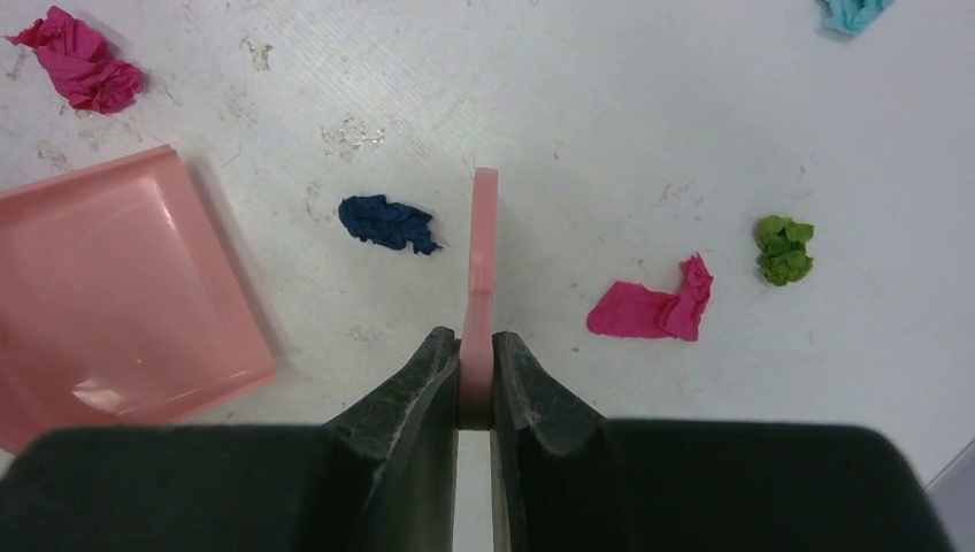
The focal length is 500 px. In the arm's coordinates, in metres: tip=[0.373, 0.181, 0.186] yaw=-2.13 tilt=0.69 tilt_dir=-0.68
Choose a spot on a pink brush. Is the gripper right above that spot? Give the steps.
Pink brush: at (475, 344)
Spot straight below the gripper: (451, 252)
Offset right in the picture ≈ -0.002 m
Offset up in the picture ≈ 0.007 m (measured parallel to the ground, though from here the point appears below the landing spot)
Picture right, in the arm's axes = (cos(yaw), sin(yaw)) = (cos(-2.13), sin(-2.13)) = (-0.531, -0.848)
Picture up, in the arm's axes = (-sin(yaw), cos(yaw)) = (0.848, -0.531)
Move = offset right × picture right + offset up × picture up = -0.002 × (-0.531, -0.848) + 0.007 × (0.848, -0.531) = (0.007, -0.002) m
New position = tip + move = (0.373, 0.181) + (0.007, -0.002) = (0.380, 0.179) m
Length of the move = √(0.007² + (-0.002)²) = 0.007 m
Lined up (within 0.02 m)? 0.007 < 0.02, so yes
